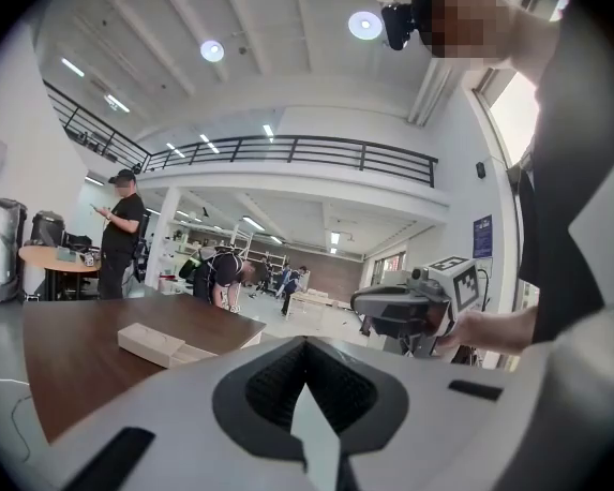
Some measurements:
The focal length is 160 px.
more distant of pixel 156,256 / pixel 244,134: Pixel 244,134.
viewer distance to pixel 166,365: 0.35 meters.
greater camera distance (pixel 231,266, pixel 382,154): Pixel 382,154.
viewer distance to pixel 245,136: 2.98 meters.
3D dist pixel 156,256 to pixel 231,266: 2.74 meters.
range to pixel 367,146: 2.58 meters.
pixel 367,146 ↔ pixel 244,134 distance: 4.98 meters.
